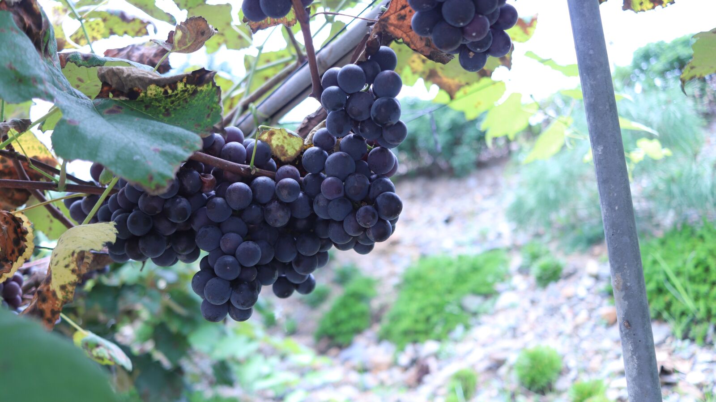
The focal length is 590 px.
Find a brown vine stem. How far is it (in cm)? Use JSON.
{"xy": [228, 164], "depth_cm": 35.8}
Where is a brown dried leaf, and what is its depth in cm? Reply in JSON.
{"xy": [142, 55], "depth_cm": 44.4}
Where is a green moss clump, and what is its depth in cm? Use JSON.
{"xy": [440, 294], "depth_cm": 191.6}
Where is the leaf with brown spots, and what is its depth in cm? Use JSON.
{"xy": [68, 269], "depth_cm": 35.9}
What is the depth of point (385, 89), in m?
0.35
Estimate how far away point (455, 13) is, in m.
0.31
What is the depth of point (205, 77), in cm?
32.6
